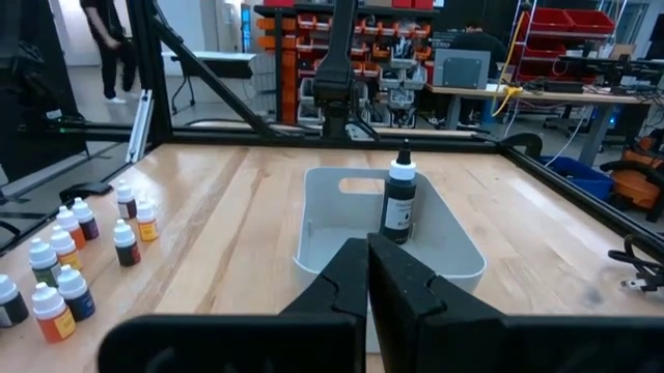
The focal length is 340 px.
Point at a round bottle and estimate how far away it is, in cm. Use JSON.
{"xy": [45, 263], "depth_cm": 29.6}
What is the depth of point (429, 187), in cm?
35.9
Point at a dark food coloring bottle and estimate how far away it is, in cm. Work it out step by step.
Location: (399, 182)
Opposite edges: (384, 189), (414, 193)
Span in pixels = √((414 - 384)² + (193 - 189)²) = 30 px
True span ≈ 3.4 cm
Depth = focal length × true span / span in pixels = 340 × 3.4 / 30 = 38.5 cm
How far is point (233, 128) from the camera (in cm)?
74.5
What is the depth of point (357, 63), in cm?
210.6
